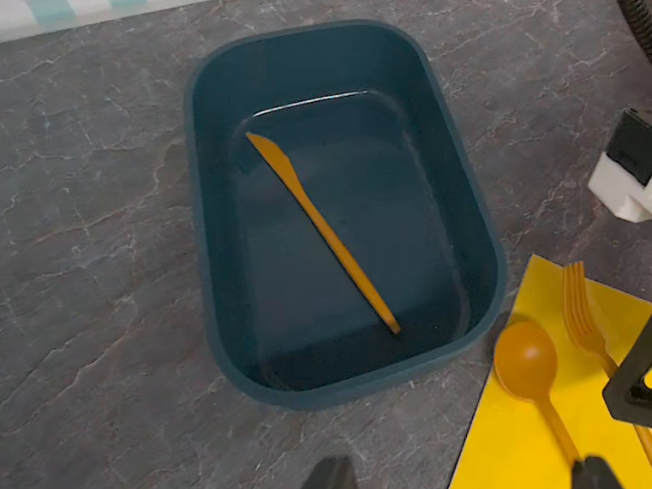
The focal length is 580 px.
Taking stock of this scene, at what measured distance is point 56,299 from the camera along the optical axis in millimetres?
418

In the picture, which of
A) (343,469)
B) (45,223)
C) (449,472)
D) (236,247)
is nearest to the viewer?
(343,469)

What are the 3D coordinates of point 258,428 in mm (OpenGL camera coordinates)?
(-33, -97, -366)

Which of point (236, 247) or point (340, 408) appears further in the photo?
point (236, 247)

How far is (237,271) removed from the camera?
39.7 centimetres

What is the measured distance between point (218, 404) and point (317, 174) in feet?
0.514

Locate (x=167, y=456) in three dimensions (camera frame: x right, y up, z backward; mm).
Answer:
(-81, -107, -366)

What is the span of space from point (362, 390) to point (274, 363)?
80mm

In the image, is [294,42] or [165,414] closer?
[165,414]

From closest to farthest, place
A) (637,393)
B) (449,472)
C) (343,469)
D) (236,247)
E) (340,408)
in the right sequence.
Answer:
(343,469) → (637,393) → (449,472) → (340,408) → (236,247)

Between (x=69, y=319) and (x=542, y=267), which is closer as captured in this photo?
(x=542, y=267)

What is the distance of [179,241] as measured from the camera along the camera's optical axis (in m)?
0.427

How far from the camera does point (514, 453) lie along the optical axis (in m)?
0.337

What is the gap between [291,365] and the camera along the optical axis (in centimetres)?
37.4

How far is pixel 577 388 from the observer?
0.347 m

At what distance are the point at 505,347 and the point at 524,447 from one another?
0.177ft

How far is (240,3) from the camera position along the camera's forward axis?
528 mm

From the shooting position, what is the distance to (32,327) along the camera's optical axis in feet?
1.350

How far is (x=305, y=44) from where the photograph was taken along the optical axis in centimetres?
42.4

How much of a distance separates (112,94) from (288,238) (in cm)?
19.2

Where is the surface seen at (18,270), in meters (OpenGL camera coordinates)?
(-0.189, -0.011, -0.431)

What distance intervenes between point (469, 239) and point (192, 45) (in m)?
0.293

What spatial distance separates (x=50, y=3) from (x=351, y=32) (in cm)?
29.2
